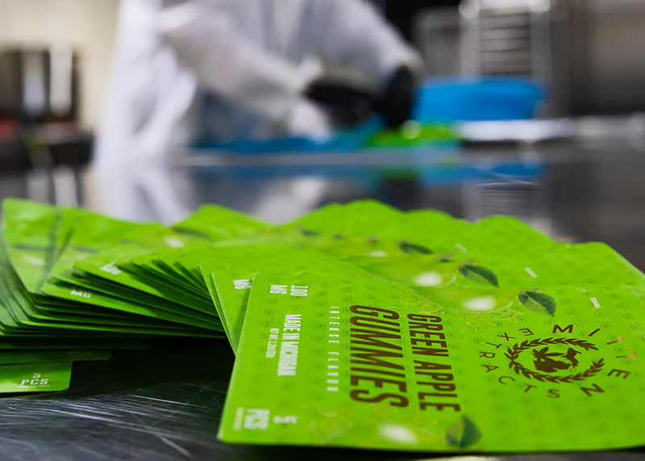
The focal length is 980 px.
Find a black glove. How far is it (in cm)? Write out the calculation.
Location: (341, 101)
Endpoints: (309, 86), (371, 114)
Span in the image = sqrt((371 - 309)**2 + (114 - 86)**2) = 68 px
Real span ~ 13.9 cm
Distance = focal length * real span / span in the image = 980 * 13.9 / 68 = 200.3 cm
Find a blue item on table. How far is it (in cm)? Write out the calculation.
Location: (477, 99)
Endpoints: (414, 104), (545, 94)
Span in the image = sqrt((545 - 414)**2 + (104 - 94)**2) = 131 px
Real span ~ 33.9 cm
Distance = focal length * real span / span in the image = 980 * 33.9 / 131 = 253.6 cm
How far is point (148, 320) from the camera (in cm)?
70.6
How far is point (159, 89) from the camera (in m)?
2.16
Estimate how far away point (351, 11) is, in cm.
234.0
